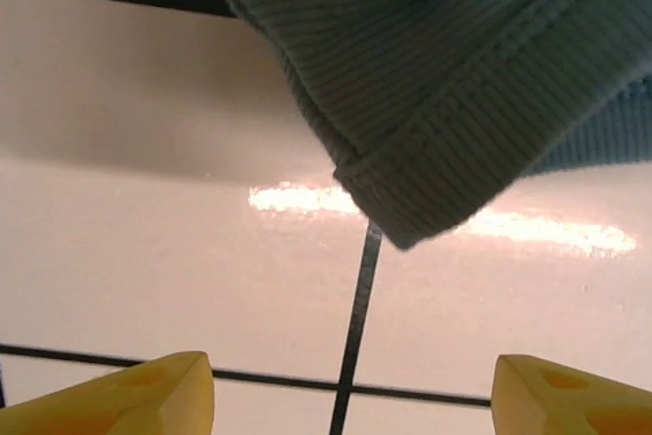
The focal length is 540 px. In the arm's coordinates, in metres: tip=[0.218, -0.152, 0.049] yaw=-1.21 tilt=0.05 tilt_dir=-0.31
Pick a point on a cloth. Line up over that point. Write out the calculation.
Cloth: at (480, 22)
Where the gripper would land: (345, 251)
Gap right in the image ≈ 0.023 m
Gap up in the image ≈ 0.058 m
Image right, in the arm's axes = (cos(yaw), sin(yaw)) = (cos(-1.21), sin(-1.21)) = (0.353, -0.936)
Image up, in the arm's axes = (-sin(yaw), cos(yaw)) = (0.936, 0.353)
Move = gap right × image right + gap up × image up = 0.023 × (0.353, -0.936) + 0.058 × (0.936, 0.353) = (0.062, -0.001) m
New position = tip + move = (0.218, -0.152) + (0.062, -0.001) = (0.280, -0.153) m
Length of the move = √(0.062² + (-0.001)²) = 0.062 m
Lined up already (within 0.02 m)? 0.062 ≥ 0.02, so no
